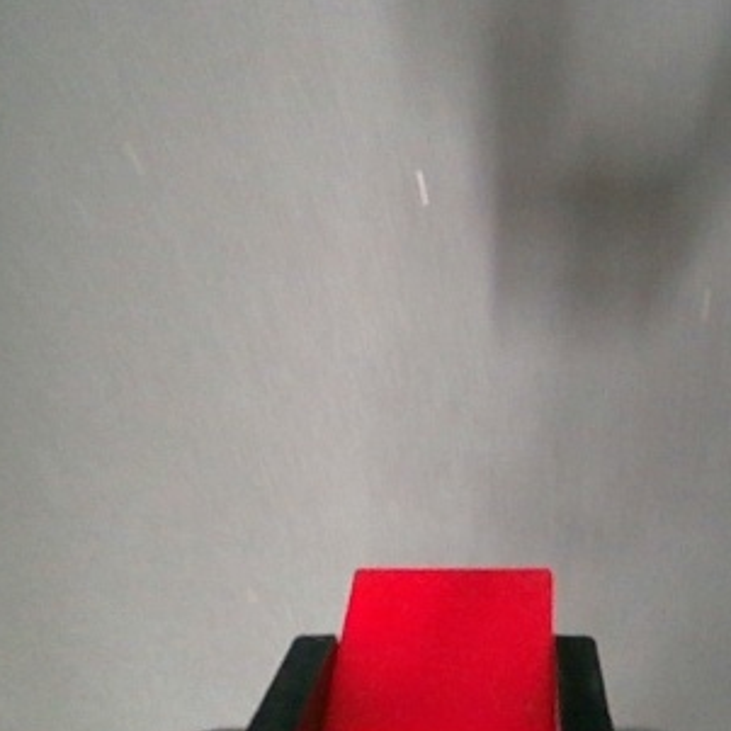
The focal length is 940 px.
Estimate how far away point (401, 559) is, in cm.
27.5
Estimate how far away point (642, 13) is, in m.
0.185
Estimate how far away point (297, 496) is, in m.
0.263
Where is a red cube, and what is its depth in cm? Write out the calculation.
Position in the image: (443, 707)
Opposite edges: (329, 716), (557, 716)
Apparent span = 557 − 329 = 228 px
Actual span ≈ 3.4 cm
Distance = focal length × actual span / apparent span = 940 × 3.4 / 228 = 14.0 cm
